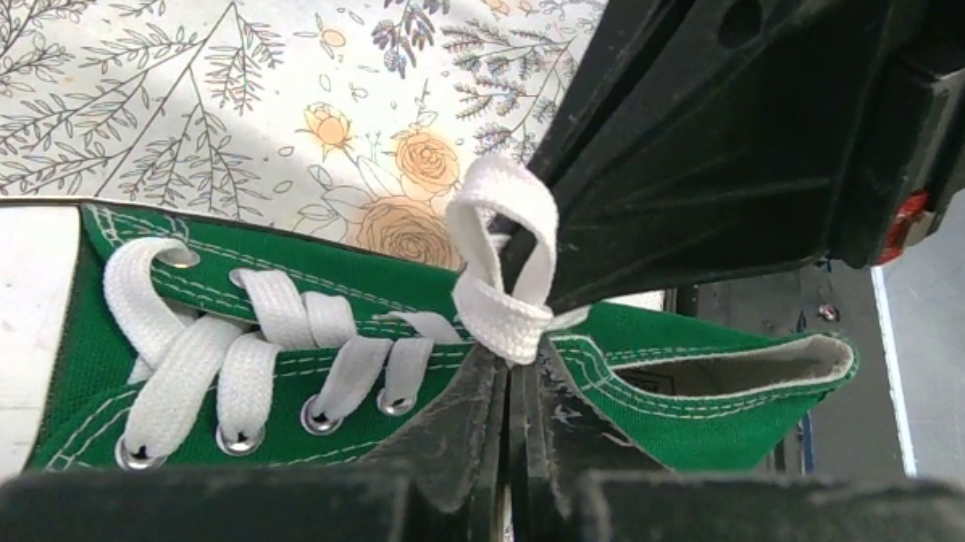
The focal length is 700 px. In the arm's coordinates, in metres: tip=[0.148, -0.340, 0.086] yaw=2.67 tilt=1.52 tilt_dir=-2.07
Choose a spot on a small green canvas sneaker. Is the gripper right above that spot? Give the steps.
Small green canvas sneaker: at (79, 336)
Spot straight below the gripper: (399, 464)
Offset right in the picture ≈ -0.083 m
Offset up in the picture ≈ -0.003 m
Picture right, in the arm's axes = (cos(yaw), sin(yaw)) = (cos(2.67), sin(2.67)) = (-0.891, 0.454)
Picture up, in the arm's axes = (-sin(yaw), cos(yaw)) = (-0.454, -0.891)
Move = offset right * picture right + offset up * picture up = -0.083 * (-0.891, 0.454) + (-0.003) * (-0.454, -0.891) = (0.075, -0.035) m
Goal = tip + move = (0.148, -0.340) + (0.075, -0.035) = (0.223, -0.375) m
Distance to move = sqrt(0.075^2 + (-0.035)^2) = 0.083 m
Lined up (within 0.02 m)? 0.083 >= 0.02, so no
